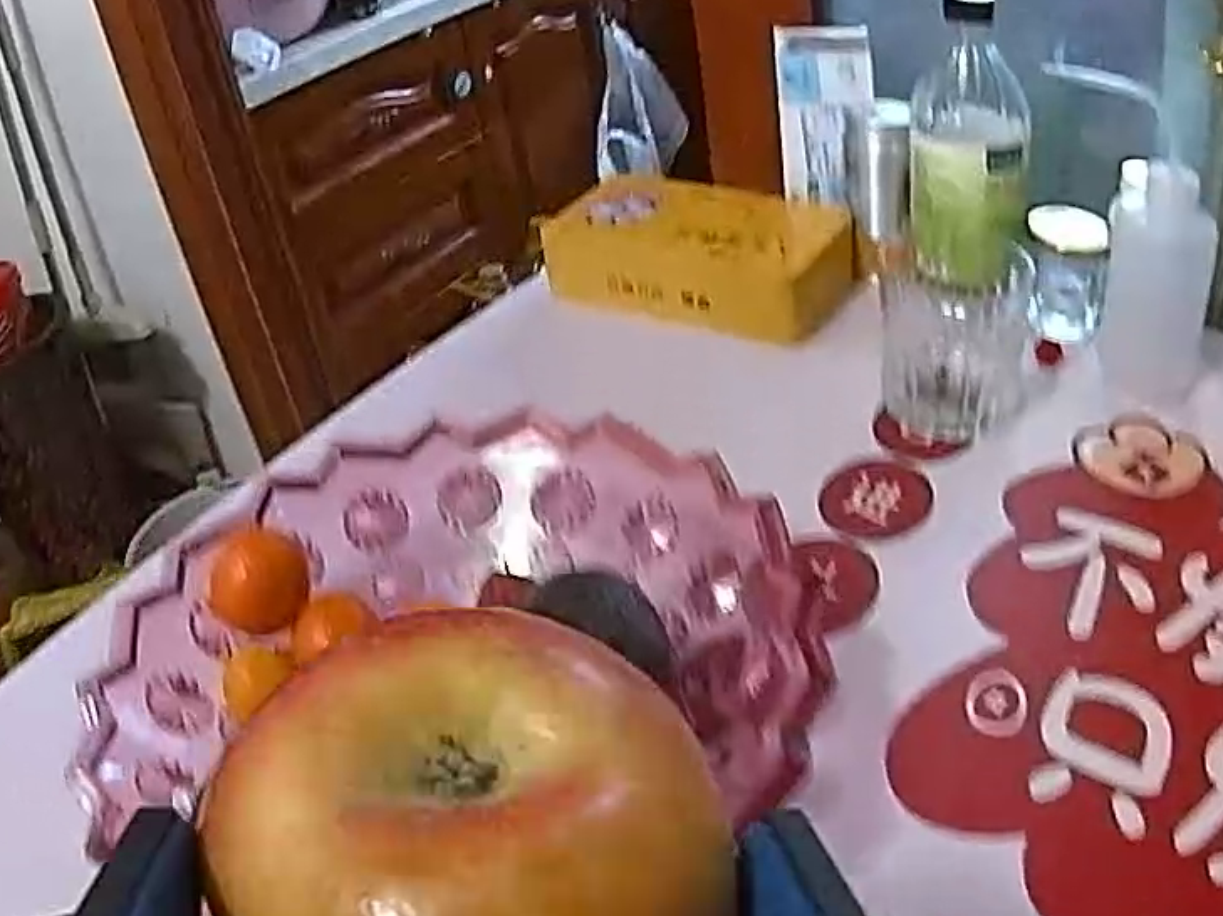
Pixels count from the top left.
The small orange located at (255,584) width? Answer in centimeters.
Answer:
Maybe 4.1 cm.
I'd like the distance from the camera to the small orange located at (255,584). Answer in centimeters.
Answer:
Roughly 40.1 cm.
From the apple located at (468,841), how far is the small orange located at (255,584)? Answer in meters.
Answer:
About 0.311 m apart.
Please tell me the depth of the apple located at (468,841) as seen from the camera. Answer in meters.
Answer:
Looks like 0.102 m.
